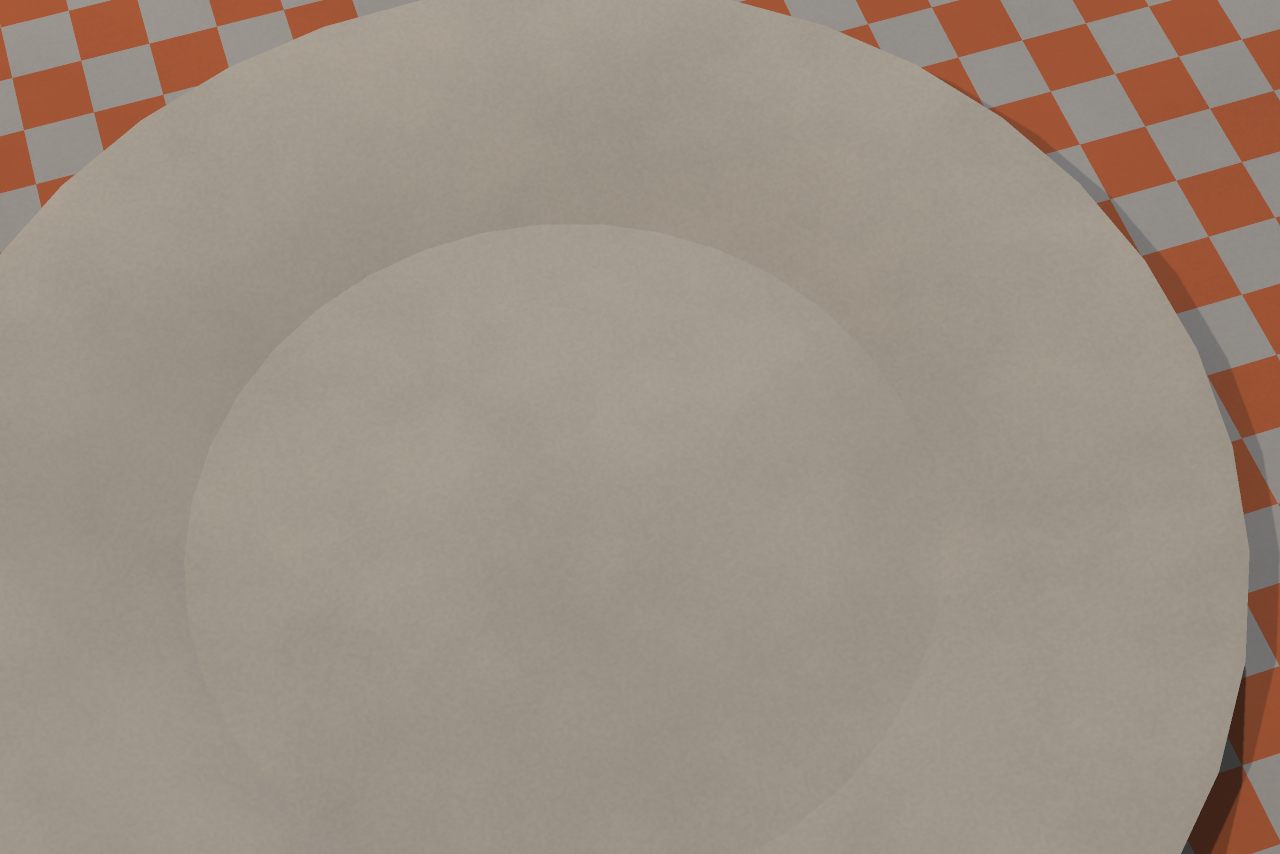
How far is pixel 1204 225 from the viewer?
366mm

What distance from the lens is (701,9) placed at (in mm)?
373

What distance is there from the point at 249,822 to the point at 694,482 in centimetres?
8.9

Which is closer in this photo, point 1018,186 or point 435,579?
point 435,579

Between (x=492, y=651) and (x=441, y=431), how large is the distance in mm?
41

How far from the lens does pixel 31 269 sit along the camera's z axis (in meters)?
0.346

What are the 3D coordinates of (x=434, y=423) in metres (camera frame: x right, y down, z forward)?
(-0.034, -0.001, 0.342)

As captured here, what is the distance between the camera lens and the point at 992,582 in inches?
12.72

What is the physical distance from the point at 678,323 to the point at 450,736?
0.272ft

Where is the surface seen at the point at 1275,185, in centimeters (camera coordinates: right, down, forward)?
(11.4, -4.3, 37.0)

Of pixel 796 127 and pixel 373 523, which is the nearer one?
pixel 373 523

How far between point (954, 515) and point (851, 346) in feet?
0.118

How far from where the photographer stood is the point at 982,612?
32.1cm

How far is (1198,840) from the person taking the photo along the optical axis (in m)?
0.309

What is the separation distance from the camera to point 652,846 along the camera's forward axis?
305mm

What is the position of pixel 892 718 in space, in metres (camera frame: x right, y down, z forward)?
(0.039, 0.045, 0.315)

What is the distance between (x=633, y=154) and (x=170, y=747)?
0.131 metres

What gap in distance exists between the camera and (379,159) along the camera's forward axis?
36.2 cm

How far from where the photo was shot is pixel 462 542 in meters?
0.331

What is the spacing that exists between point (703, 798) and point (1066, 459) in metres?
0.080

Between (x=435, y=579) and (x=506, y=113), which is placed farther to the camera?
(x=506, y=113)
